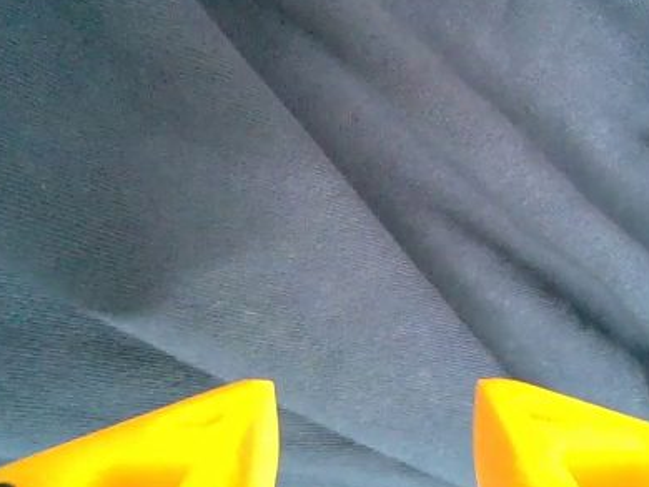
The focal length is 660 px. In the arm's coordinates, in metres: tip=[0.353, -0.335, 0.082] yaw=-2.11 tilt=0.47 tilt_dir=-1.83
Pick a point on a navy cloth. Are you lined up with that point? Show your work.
Navy cloth: pixel (373, 88)
Where the gripper would land: (285, 292)
Gap right in the picture ≈ 0.027 m
Gap up in the picture ≈ 0.034 m
Picture right, in the arm's axes = (cos(yaw), sin(yaw)) = (cos(-2.11), sin(-2.11)) = (-0.513, -0.858)
Picture up, in the arm's axes = (-sin(yaw), cos(yaw)) = (0.858, -0.513)
Move = gap right × picture right + gap up × picture up = 0.027 × (-0.513, -0.858) + 0.034 × (0.858, -0.513) = (0.015, -0.041) m
Goal = tip + move = (0.353, -0.335) + (0.015, -0.041) = (0.368, -0.376) m
Distance to move = √(0.015² + (-0.041)²) = 0.044 m
Lined up (within 0.02 m)? 0.044 ≥ 0.02, so no
